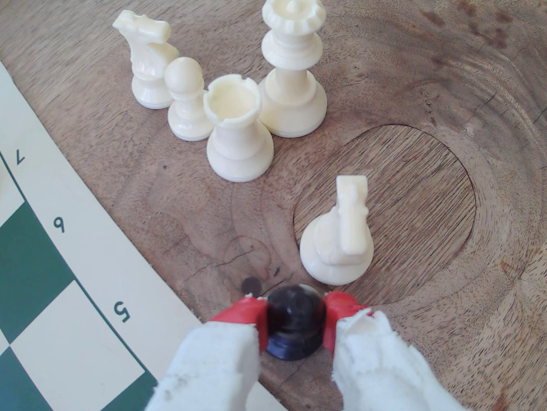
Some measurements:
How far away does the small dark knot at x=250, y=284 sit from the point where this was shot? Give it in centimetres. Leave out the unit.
13.7
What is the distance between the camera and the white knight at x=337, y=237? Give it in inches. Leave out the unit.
4.3
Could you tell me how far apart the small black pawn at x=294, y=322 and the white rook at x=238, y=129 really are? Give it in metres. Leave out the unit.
0.053
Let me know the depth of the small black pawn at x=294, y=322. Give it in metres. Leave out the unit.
0.116
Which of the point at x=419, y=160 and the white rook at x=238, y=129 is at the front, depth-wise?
white rook at x=238, y=129
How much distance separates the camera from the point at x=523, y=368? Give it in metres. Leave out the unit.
0.125
